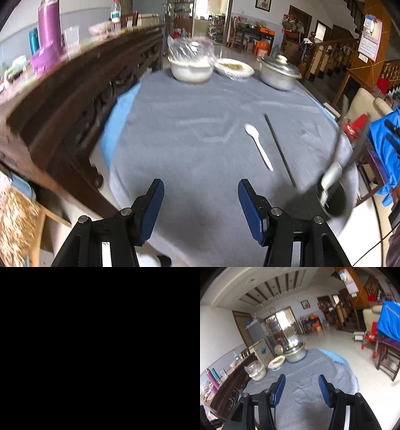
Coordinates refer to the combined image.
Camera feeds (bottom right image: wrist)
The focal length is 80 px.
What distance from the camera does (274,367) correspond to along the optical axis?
0.646 metres

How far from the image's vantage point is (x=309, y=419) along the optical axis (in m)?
0.205

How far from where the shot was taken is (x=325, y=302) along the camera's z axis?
4089 mm

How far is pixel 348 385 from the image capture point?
26.2 cm

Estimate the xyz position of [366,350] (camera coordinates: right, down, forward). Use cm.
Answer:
(133.5, -9.4, 115.4)

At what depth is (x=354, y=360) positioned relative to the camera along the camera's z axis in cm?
115.3

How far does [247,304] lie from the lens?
2.180 metres

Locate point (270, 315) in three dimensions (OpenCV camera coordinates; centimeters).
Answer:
(-188.6, -242.1, 399.7)

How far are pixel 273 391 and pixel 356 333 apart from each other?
6.749 feet

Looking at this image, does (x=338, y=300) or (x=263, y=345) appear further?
(x=338, y=300)

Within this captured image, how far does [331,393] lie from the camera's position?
0.231ft

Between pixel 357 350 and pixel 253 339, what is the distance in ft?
11.410

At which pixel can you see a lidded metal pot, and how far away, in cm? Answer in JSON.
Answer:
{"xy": [295, 353], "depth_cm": 58.2}

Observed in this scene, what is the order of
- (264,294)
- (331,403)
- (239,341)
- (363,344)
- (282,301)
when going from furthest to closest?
(282,301) > (264,294) > (239,341) > (363,344) > (331,403)

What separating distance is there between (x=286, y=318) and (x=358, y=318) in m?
4.086

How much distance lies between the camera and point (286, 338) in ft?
15.387

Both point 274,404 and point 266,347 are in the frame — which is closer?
point 274,404

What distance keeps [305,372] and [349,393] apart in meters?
0.292
